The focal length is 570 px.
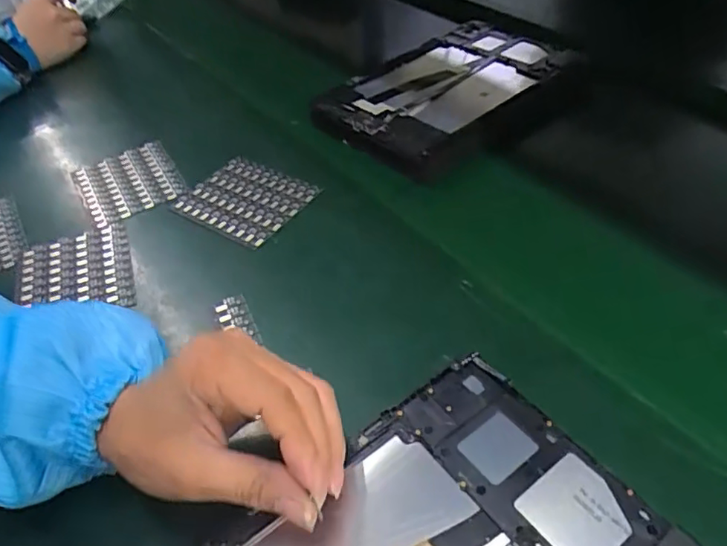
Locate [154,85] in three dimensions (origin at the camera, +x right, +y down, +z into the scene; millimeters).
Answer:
(-282, -254, 772)

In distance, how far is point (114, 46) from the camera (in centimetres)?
82.0

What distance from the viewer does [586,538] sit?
0.254 m

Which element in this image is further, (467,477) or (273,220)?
(273,220)

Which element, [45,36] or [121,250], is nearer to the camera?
[121,250]

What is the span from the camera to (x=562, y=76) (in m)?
0.577

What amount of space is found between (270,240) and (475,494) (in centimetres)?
25.0

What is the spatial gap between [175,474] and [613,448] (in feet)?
0.730

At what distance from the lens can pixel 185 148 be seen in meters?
0.742

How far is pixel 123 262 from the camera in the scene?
44.8 cm

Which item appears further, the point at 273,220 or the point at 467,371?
the point at 273,220

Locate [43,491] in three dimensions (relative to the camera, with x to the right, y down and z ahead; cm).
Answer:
(-16.0, 10.9, 28.6)

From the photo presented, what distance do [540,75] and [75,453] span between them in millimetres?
536

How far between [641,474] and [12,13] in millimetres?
814

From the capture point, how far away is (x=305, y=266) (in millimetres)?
416

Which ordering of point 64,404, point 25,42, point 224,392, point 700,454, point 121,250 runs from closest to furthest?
point 224,392 → point 64,404 → point 700,454 → point 121,250 → point 25,42

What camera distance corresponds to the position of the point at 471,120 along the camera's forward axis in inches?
20.27

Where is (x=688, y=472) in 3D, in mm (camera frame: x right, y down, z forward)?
(167, 102, 292)

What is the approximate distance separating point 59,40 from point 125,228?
0.374 metres

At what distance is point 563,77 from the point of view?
577mm

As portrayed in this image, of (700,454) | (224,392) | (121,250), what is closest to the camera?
(224,392)

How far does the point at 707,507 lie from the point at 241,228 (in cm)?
35.4

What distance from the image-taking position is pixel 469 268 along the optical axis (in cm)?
39.8
